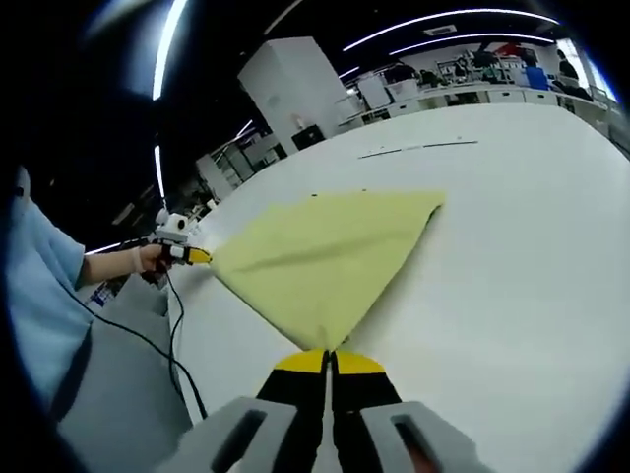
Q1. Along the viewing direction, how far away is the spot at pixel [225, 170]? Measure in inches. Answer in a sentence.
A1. The camera's distance to the spot at pixel [225, 170] comes out to 203.3 in.

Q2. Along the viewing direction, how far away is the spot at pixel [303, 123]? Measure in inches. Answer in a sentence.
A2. The camera's distance to the spot at pixel [303, 123] comes out to 97.4 in.

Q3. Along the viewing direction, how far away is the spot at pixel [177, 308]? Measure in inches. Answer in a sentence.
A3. The camera's distance to the spot at pixel [177, 308] comes out to 13.8 in.

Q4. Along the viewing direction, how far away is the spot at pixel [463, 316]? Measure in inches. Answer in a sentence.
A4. The camera's distance to the spot at pixel [463, 316] comes out to 4.2 in.

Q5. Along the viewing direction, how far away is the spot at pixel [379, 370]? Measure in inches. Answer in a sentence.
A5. The camera's distance to the spot at pixel [379, 370] comes out to 3.2 in.

